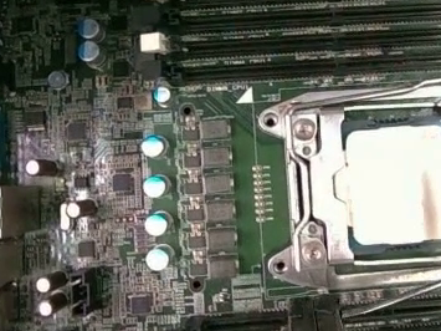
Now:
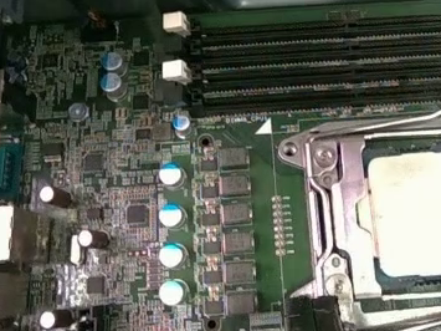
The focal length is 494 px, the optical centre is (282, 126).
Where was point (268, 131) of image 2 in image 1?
[250, 100]
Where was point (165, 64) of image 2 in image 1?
[143, 36]
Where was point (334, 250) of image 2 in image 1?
[311, 219]
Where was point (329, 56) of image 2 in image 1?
[312, 23]
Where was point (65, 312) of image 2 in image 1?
[59, 274]
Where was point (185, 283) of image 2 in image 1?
[171, 247]
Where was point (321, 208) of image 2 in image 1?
[299, 178]
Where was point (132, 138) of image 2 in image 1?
[114, 107]
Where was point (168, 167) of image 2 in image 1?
[150, 140]
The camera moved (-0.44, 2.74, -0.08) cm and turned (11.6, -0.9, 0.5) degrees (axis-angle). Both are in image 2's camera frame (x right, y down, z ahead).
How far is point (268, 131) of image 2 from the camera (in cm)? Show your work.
In image 1: (250, 100)
Lens distortion: small
Corrected for the turn = (250, 100) rotated by (-11.6, 0.9, -0.5) degrees = (258, 201)
Disparity in y = 201 - 131 = 70 px
Pixels from centre = 201 - 126 = 75 px
Depth = (focal length * move down - pixels from centre * move ahead) / disparity = (494 * 2.74 - 75 * (-0.08)) / 70 = (1353.56 - (-6)) / 70 = 1359.56 / 70 = 19.4 cm
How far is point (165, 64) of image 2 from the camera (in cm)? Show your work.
In image 1: (143, 36)
Lens distortion: small
Corrected for the turn = (143, 36) rotated by (-11.6, 0.9, -0.5) degrees = (153, 138)
Disparity in y = 138 - 64 = 74 px
Pixels from centre = 138 - 126 = 12 px
Depth = (focal length * move down - pixels from centre * move ahead) / disparity = (494 * 2.74 - 12 * (-0.08)) / 74 = (1353.56 - (-0.96)) / 74 = 1354.52 / 74 = 18.3 cm
